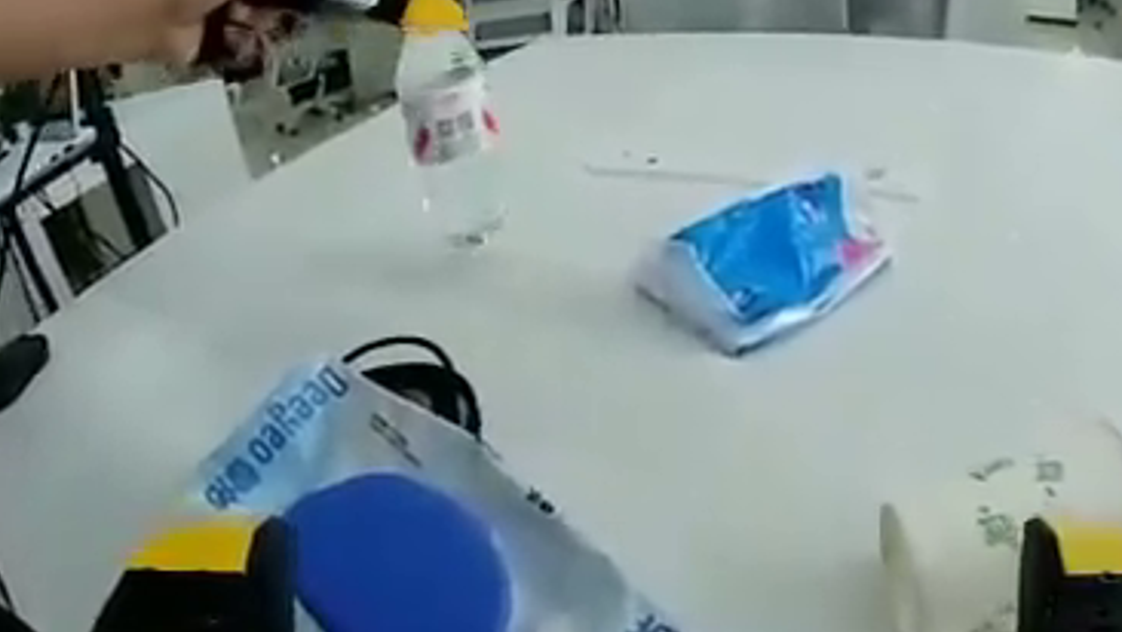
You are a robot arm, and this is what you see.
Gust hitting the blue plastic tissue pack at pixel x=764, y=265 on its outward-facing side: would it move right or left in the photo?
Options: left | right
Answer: left
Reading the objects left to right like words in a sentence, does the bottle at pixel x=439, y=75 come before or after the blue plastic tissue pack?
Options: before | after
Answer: before
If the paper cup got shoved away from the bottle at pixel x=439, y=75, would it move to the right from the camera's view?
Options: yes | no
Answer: yes
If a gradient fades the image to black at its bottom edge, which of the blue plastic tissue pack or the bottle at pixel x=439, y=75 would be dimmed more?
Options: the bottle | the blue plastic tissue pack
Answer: the blue plastic tissue pack
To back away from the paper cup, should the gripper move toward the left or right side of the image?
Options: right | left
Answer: left
